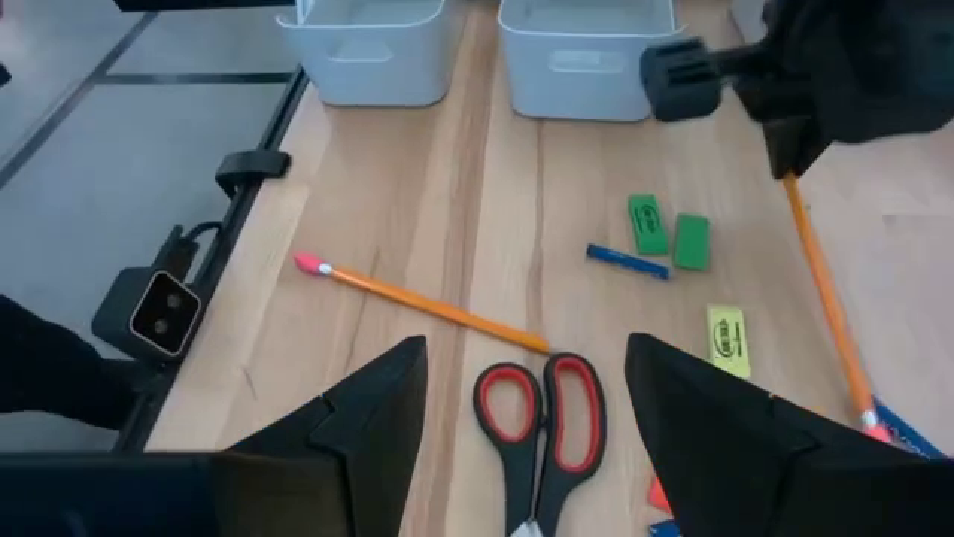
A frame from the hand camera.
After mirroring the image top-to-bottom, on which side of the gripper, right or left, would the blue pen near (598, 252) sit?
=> right
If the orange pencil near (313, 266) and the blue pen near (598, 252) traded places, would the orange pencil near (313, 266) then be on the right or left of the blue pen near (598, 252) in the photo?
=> right
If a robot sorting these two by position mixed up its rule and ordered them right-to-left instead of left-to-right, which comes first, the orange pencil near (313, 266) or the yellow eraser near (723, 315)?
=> the yellow eraser
